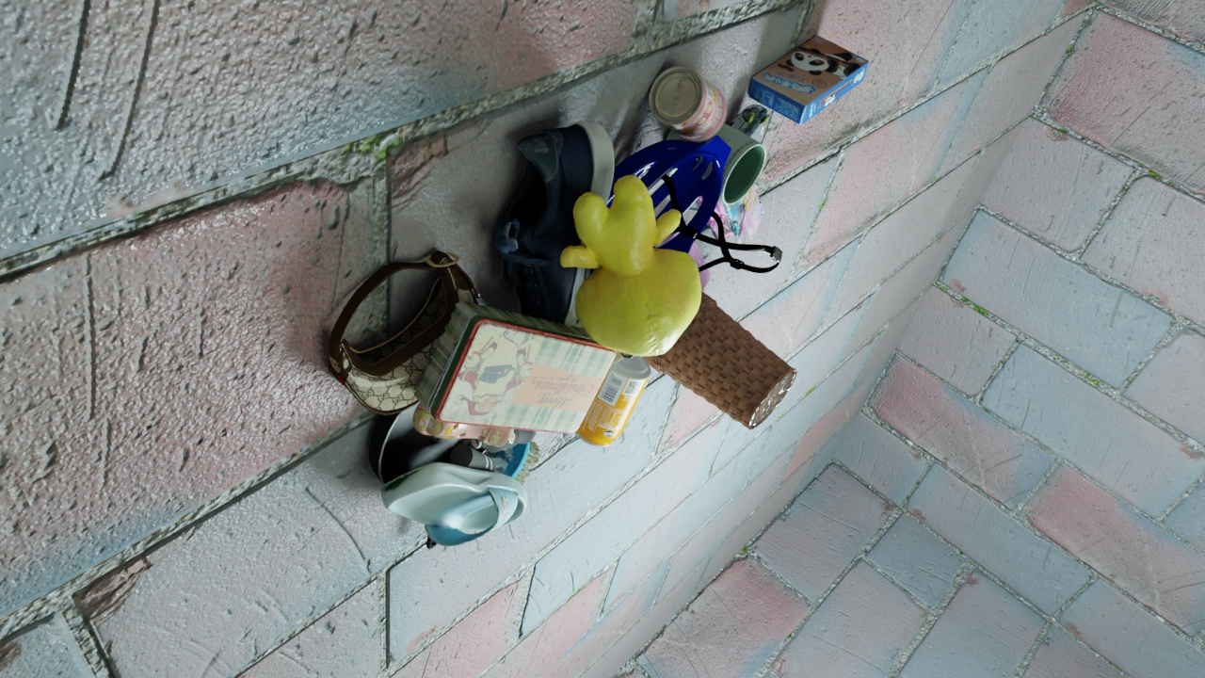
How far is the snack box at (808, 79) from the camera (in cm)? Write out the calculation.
Edge pixels: (748, 95), (869, 62)
Real span across the view: about 16.6 cm
Span in the image = sqrt((869 - 748)^2 + (95 - 62)^2) = 125 px
Focal length: about 860 px
Depth = focal length * real span / span in the image = 860 * 16.6 / 125 = 114.2 cm
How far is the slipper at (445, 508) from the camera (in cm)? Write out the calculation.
Edge pixels: (382, 488), (521, 514)
Real span across the view: about 16.8 cm
Span in the image = sqrt((521 - 382)^2 + (514 - 488)^2) = 141 px
Depth = focal length * real span / span in the image = 860 * 16.8 / 141 = 102.5 cm
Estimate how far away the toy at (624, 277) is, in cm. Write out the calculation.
Edge pixels: (633, 175), (634, 356)
Real span across the view: about 18.2 cm
Span in the image = sqrt((634 - 633)^2 + (356 - 175)^2) = 181 px
Depth = focal length * real span / span in the image = 860 * 18.2 / 181 = 86.5 cm
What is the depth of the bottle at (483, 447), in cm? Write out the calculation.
Edge pixels: (474, 447), (536, 433)
Real span across the view: about 7.9 cm
Span in the image = sqrt((536 - 474)^2 + (447 - 433)^2) = 64 px
Depth = focal length * real span / span in the image = 860 * 7.9 / 64 = 106.2 cm
